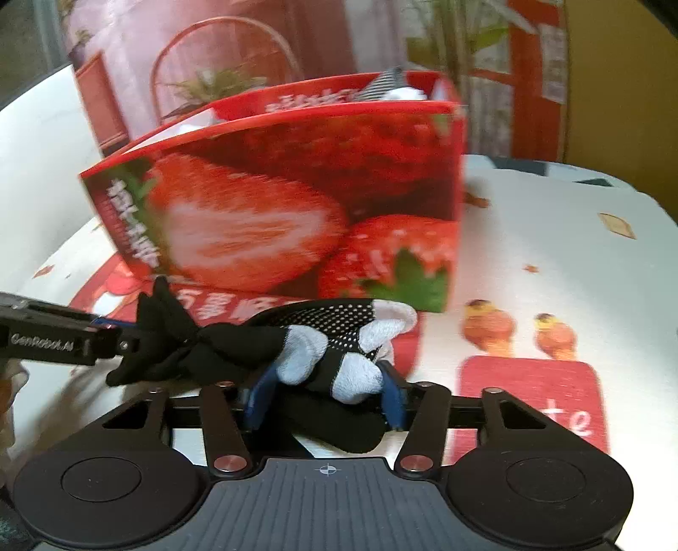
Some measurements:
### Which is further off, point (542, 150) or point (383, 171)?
point (542, 150)

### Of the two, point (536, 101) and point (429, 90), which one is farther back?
point (536, 101)

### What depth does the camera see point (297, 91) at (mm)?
about 318 millimeters

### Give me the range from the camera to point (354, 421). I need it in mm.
about 133 millimeters

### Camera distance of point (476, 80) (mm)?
about 409 millimeters

